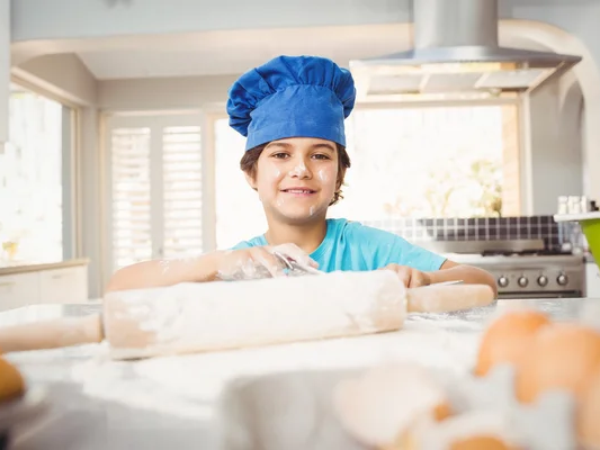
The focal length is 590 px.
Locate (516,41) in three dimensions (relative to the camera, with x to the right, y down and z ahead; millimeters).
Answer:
(1502, -1279, 4034)

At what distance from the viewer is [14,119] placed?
391cm

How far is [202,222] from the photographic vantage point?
464 cm

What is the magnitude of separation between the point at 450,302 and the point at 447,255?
8.03 feet

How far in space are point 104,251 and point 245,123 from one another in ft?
11.8

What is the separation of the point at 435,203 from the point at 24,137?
3.16m

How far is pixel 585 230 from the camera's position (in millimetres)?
757

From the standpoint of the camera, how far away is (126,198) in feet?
15.5

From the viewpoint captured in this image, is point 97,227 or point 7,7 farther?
point 97,227

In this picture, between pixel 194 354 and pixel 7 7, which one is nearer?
pixel 194 354

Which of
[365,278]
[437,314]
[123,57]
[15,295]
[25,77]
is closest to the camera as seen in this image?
[365,278]

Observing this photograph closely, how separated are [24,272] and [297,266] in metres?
2.34

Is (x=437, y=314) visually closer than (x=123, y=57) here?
Yes

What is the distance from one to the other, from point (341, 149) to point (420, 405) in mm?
1103

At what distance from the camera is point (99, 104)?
15.2 ft

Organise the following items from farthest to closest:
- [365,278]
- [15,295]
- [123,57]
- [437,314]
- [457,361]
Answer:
1. [123,57]
2. [15,295]
3. [437,314]
4. [365,278]
5. [457,361]

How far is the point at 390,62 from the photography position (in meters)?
2.33

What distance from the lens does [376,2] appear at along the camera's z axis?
2655 mm

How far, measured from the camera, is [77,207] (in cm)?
453

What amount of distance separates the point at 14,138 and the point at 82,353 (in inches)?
150

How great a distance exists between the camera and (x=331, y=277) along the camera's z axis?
0.50 m

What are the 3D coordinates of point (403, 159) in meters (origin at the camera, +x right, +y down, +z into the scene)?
(0.98, -0.62, 5.53)

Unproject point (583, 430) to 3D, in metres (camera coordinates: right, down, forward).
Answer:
(0.11, 0.08, 0.23)
